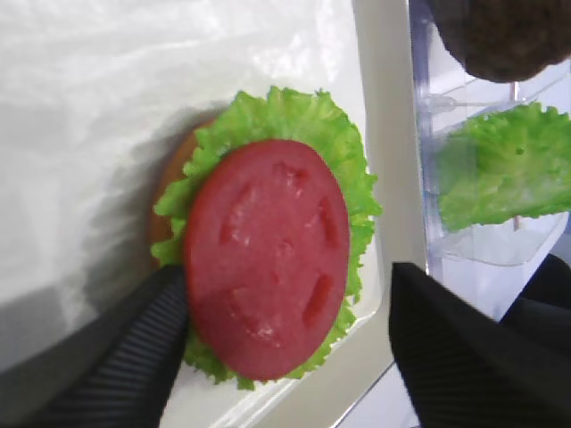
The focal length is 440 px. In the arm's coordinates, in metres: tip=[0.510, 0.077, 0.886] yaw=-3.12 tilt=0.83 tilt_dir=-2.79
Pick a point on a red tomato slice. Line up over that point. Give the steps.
Red tomato slice: at (266, 253)
Spot straight below the gripper: (228, 273)
Gap right in the image: about 0.016 m
Gap up in the image: about 0.004 m
Image right, in the arm's axes = (cos(yaw), sin(yaw)) = (cos(-3.12), sin(-3.12)) = (-1.000, -0.022)
Image up, in the arm's axes = (-sin(yaw), cos(yaw)) = (0.022, -1.000)
Move = gap right * image right + gap up * image up = 0.016 * (-1.000, -0.022) + 0.004 * (0.022, -1.000) = (-0.016, -0.004) m
New position = tip + move = (0.510, 0.077) + (-0.016, -0.004) = (0.494, 0.073) m
Length of the move = sqrt((-0.016)^2 + (-0.004)^2) = 0.016 m
Lined up to begin with (within 0.02 m)? 0.016 < 0.02, so yes
